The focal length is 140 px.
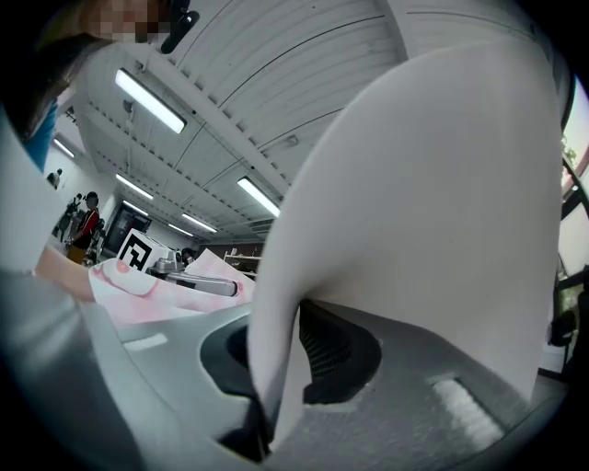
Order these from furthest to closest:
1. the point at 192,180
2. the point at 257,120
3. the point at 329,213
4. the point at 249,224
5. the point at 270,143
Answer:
1. the point at 249,224
2. the point at 192,180
3. the point at 270,143
4. the point at 257,120
5. the point at 329,213

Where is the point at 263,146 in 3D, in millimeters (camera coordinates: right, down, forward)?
(-432, -1137, 1693)

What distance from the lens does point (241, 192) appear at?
107.44 inches

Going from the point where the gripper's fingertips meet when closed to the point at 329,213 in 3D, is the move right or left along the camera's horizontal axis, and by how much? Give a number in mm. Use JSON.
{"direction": "right", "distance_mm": 27}

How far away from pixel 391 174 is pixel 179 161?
3273 mm

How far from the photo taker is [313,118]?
1256 millimetres

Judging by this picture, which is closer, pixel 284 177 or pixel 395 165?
pixel 395 165

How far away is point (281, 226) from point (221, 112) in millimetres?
1994

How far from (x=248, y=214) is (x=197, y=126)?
2.397m

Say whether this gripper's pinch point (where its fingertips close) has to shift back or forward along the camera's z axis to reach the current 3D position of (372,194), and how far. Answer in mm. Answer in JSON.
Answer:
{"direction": "back", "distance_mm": 24}

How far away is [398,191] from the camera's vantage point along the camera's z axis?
0.276ft

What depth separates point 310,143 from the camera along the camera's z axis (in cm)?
156.2

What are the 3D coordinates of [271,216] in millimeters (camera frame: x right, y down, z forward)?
(-605, -339, 3381)

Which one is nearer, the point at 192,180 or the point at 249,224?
the point at 192,180

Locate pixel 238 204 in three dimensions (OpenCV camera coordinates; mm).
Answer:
(-1375, -622, 3194)

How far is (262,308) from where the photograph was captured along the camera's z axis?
2.96 inches

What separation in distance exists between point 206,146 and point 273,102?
1.285m

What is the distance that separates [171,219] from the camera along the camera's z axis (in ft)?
13.478

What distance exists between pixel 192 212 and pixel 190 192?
1.346 meters

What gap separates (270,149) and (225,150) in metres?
0.707

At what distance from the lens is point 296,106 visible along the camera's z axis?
1.161 m

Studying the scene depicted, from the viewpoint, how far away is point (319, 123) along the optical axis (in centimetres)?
130.2

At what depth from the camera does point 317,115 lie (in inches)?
47.98

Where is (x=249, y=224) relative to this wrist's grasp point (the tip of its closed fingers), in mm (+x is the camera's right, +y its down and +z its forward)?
(-1282, -205, 3695)

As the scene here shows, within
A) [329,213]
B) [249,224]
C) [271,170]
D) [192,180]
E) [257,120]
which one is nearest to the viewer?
[329,213]

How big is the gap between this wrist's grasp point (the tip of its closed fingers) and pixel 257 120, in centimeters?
189.5

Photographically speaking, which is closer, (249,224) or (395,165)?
(395,165)
